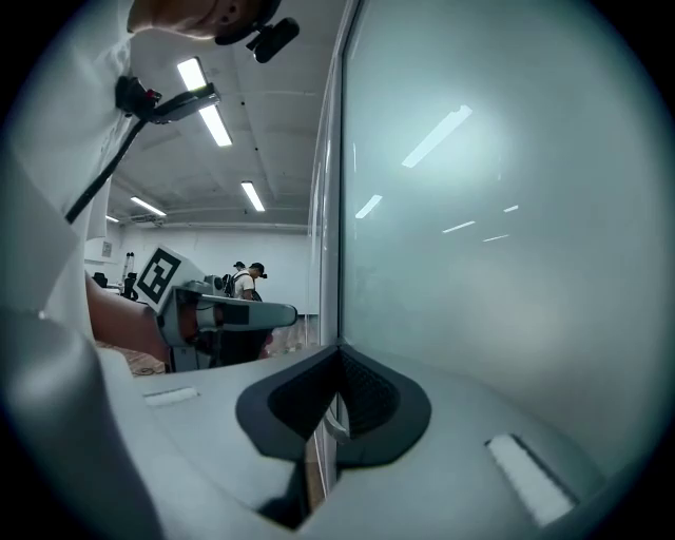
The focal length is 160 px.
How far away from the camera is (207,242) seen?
349.5 cm

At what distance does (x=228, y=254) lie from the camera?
11.808 feet

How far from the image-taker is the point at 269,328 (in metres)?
0.173

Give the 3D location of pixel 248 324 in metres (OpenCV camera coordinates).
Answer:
(-0.105, 0.068, 0.162)

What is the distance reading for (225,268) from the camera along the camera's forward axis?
11.573 ft

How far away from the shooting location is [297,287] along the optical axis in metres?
3.884

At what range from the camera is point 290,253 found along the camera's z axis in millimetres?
4013

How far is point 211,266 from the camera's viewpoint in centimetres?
344.0

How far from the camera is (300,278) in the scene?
3946 mm

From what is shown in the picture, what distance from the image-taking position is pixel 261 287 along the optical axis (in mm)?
3660
